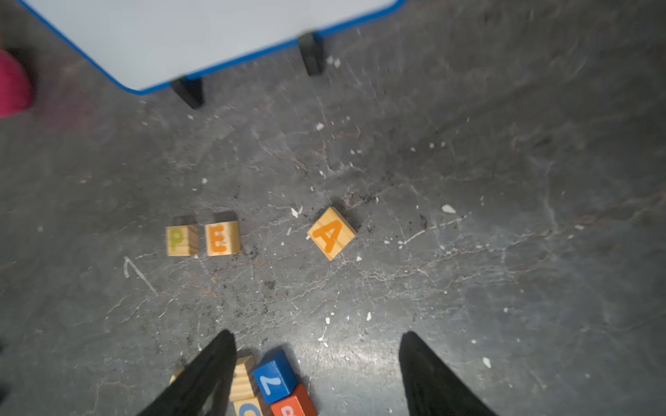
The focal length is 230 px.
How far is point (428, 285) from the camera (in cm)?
17.9
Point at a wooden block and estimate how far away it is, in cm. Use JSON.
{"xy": [331, 233], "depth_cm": 19.0}
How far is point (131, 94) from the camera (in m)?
0.288
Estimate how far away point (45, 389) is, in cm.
35.9
